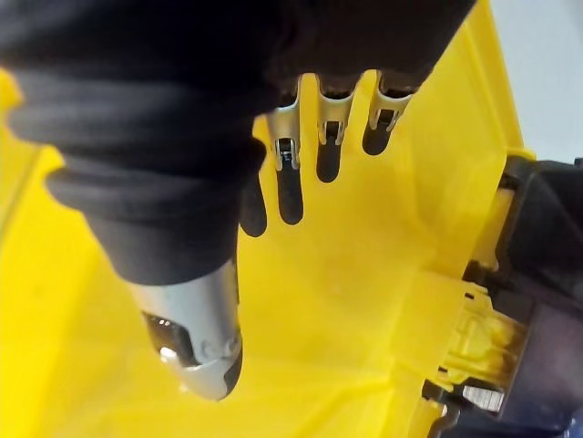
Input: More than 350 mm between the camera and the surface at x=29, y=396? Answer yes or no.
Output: no
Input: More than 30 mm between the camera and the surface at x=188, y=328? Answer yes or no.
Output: yes
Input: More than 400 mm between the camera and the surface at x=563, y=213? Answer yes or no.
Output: no
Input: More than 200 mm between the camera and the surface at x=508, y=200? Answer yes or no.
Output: yes
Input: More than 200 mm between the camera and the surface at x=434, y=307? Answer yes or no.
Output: yes
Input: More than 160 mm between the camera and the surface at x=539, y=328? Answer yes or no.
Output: yes
